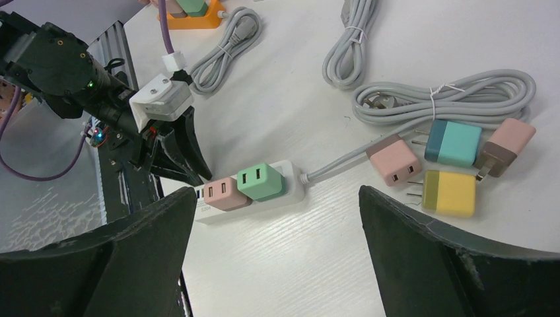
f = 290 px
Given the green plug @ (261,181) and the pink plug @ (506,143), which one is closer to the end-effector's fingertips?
the green plug
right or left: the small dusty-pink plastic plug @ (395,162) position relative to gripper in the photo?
right
